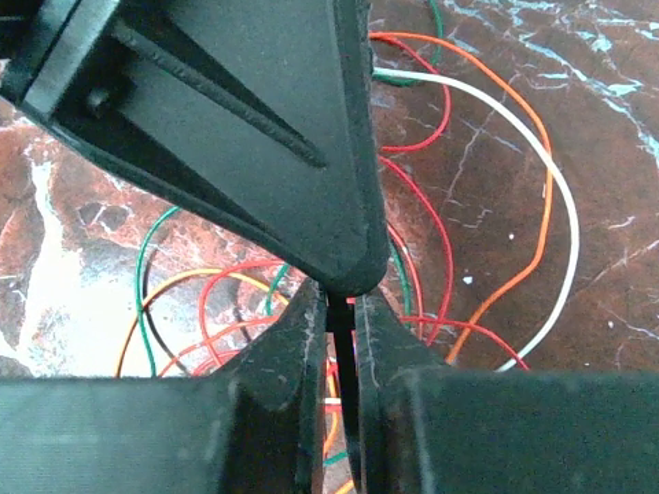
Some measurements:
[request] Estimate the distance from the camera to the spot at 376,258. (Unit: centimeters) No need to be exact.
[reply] 13
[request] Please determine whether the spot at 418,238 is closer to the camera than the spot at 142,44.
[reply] no
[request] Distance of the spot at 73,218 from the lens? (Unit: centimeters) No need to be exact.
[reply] 23
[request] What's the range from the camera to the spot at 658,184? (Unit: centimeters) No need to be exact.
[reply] 21
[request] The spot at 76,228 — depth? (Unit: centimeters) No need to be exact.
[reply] 23
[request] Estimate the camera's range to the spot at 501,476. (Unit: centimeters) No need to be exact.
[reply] 4
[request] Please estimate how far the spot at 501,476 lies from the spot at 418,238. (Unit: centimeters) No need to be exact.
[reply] 18
